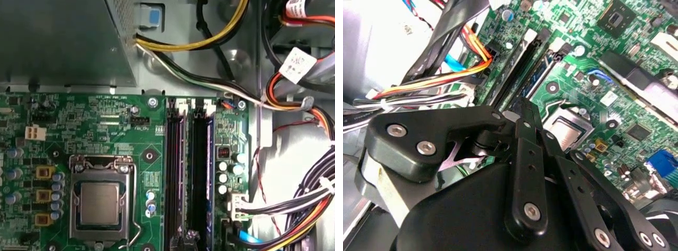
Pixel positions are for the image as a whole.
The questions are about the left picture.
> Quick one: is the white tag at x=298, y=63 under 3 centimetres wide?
Yes.
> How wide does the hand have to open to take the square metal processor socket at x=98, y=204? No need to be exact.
3 centimetres.
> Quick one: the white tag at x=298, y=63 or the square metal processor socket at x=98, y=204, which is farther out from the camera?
The square metal processor socket.
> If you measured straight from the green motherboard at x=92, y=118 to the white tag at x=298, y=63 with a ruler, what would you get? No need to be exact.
15 centimetres.
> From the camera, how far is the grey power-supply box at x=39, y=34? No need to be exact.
13 centimetres.
